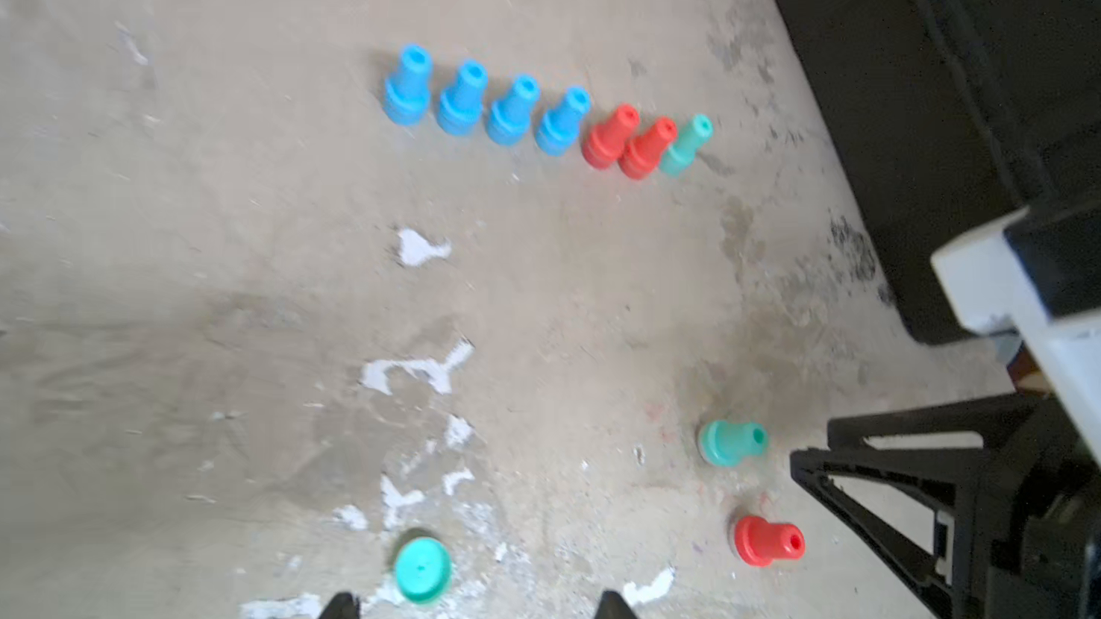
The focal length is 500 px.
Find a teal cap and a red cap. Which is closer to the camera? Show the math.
Teal cap: at (425, 564), depth: about 23.2 cm
Red cap: at (644, 148), depth: about 33.8 cm
Compare the depths: 23.2 < 33.8
Closer: teal cap
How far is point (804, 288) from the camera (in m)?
0.393
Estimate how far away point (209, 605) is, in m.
0.200
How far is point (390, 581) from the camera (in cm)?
22.6
